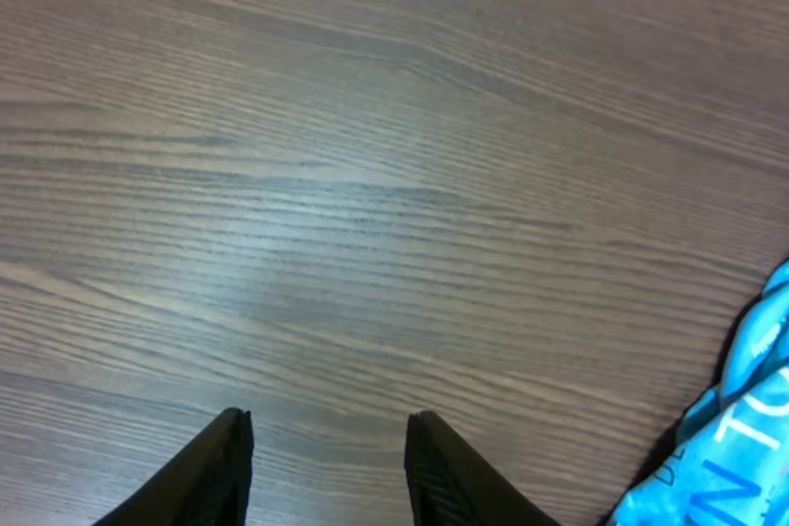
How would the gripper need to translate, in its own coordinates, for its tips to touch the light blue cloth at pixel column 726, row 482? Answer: Right by 270 millimetres, down by 199 millimetres, forward by 158 millimetres
